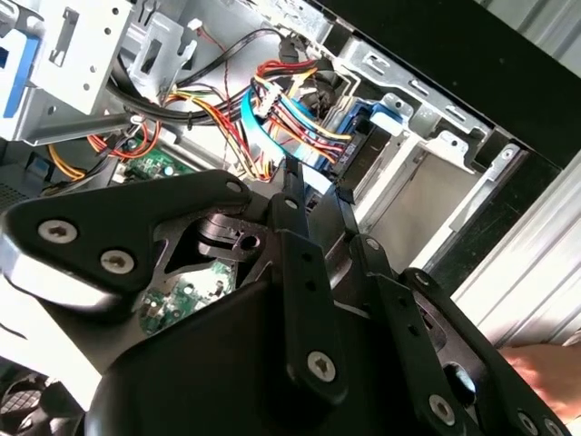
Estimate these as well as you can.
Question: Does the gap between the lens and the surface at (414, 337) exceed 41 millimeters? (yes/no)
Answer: yes

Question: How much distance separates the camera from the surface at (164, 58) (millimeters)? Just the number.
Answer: 275

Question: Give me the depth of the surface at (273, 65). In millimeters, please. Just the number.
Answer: 202

